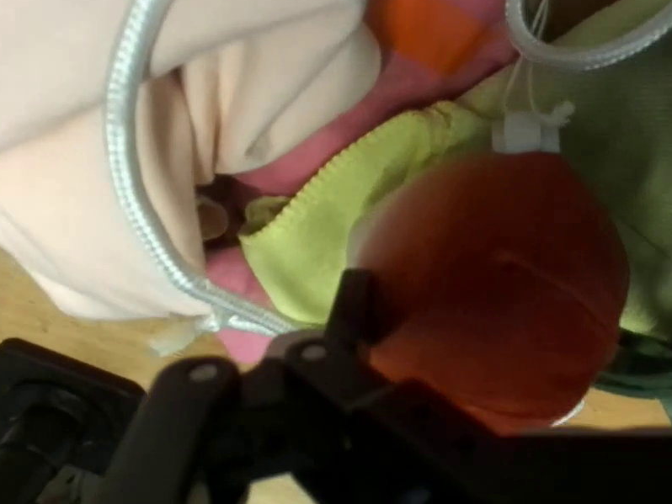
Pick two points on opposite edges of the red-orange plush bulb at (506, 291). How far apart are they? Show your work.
Real size ≈ 6.3 cm
Edge pixels: (381, 309), (628, 275)
Size in the image = √((628 - 381)² + (309 - 275)²) = 249 px
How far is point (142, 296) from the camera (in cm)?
18.7
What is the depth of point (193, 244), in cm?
17.2
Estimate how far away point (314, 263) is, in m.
0.196
